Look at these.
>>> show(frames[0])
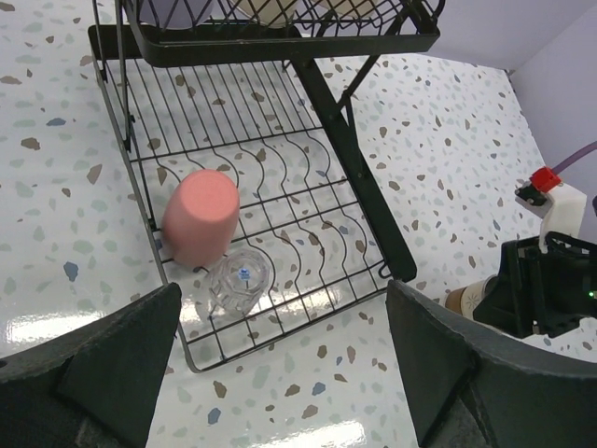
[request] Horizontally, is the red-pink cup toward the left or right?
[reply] Left.
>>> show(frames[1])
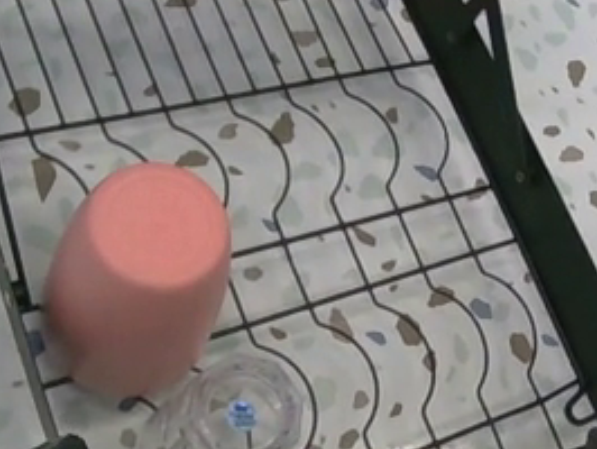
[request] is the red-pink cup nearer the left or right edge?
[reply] Left.
